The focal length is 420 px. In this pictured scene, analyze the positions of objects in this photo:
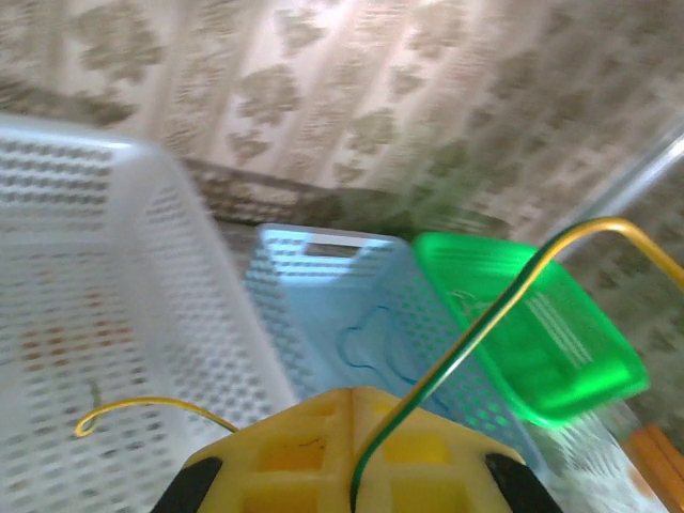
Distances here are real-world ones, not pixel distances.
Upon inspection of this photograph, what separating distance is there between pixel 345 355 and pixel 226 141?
269mm

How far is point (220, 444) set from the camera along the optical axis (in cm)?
6.8

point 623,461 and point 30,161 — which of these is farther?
point 623,461

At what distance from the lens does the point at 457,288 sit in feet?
2.138

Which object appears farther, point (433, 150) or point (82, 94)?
point (433, 150)

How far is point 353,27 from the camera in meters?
0.411

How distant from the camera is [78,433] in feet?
0.895

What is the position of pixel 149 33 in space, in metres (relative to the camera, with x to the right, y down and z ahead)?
(-0.169, -0.192, 0.354)

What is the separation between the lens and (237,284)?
309 millimetres

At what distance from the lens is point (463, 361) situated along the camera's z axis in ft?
1.459

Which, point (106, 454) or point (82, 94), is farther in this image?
point (82, 94)

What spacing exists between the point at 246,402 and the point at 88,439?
0.111 meters

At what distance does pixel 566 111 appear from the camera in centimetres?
61.3

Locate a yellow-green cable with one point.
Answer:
(482, 316)

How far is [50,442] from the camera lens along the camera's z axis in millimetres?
270

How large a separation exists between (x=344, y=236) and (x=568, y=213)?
0.594 m

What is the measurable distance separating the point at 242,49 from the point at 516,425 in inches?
17.47

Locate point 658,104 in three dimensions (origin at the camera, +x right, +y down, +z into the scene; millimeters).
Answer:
(509, -249, 669)
